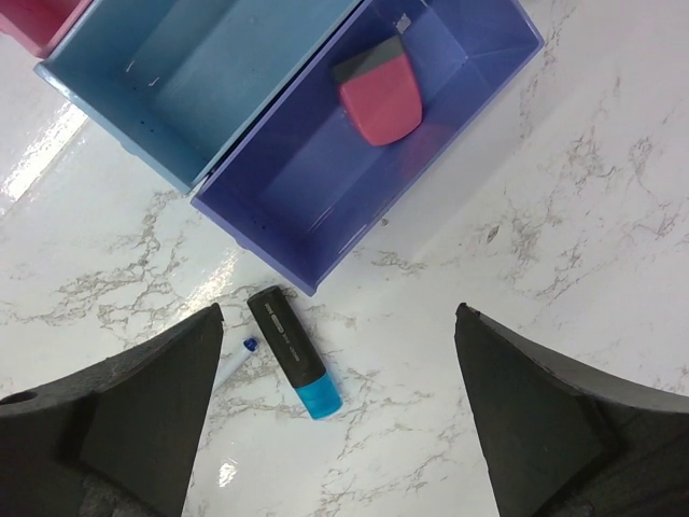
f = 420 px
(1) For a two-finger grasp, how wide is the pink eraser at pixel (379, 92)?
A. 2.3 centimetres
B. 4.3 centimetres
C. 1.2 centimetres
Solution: B. 4.3 centimetres
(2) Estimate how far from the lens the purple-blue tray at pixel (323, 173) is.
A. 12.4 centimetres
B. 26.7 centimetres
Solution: B. 26.7 centimetres
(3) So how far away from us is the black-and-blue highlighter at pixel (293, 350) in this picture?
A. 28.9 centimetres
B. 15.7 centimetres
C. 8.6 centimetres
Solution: A. 28.9 centimetres
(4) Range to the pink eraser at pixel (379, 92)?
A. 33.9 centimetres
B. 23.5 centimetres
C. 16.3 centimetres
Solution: B. 23.5 centimetres
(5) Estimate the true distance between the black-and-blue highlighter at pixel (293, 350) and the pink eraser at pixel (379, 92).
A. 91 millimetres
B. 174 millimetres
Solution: B. 174 millimetres
